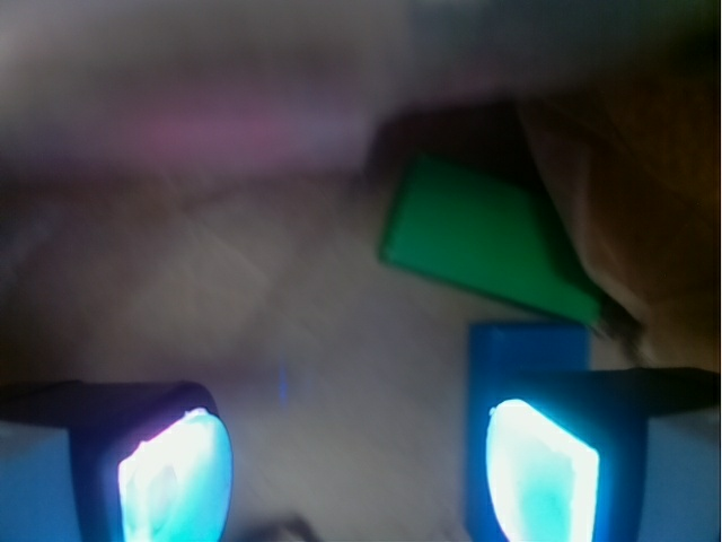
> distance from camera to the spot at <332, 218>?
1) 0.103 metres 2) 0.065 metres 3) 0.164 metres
1)
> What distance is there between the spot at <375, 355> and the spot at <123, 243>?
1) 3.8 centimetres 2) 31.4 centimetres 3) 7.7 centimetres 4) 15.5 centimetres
3)
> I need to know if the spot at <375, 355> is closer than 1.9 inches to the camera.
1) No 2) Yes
1)
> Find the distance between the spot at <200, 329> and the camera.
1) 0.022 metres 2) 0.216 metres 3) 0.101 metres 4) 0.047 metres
3)
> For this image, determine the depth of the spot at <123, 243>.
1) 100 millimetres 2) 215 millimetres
1)
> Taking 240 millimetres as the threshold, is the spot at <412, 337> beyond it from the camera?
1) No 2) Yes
1)
